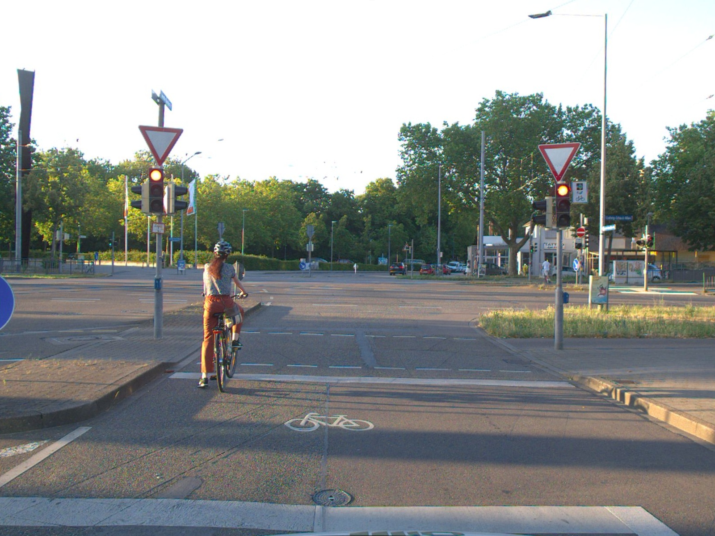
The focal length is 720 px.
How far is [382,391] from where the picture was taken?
900 cm

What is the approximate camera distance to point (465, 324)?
63.2 feet

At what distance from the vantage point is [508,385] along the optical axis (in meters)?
9.62

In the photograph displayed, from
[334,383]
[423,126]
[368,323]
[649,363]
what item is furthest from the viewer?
[423,126]

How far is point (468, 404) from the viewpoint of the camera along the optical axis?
835cm

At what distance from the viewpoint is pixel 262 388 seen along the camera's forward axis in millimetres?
9027

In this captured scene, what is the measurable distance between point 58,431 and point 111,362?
11.3 feet

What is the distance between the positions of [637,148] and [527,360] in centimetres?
5193

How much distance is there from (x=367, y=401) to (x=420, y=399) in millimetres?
627

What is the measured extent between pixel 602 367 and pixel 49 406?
8.26m

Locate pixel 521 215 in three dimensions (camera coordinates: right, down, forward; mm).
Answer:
(14394, -4452, 63230)

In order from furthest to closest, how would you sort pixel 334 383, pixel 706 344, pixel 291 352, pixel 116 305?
pixel 116 305 > pixel 706 344 > pixel 291 352 > pixel 334 383

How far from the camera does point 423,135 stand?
217ft

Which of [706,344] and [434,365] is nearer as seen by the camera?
[434,365]

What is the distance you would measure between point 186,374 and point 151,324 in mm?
6929

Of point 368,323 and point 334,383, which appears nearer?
point 334,383

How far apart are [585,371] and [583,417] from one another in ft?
11.4

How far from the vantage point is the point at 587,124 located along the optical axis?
6948cm

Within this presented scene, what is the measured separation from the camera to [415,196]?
70872mm

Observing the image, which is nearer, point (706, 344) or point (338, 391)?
point (338, 391)

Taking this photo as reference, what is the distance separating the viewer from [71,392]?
304 inches

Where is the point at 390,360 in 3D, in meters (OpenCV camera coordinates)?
(0.56, 1.50, 12.26)

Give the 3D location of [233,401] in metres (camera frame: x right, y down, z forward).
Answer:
(-1.40, 1.44, 8.23)
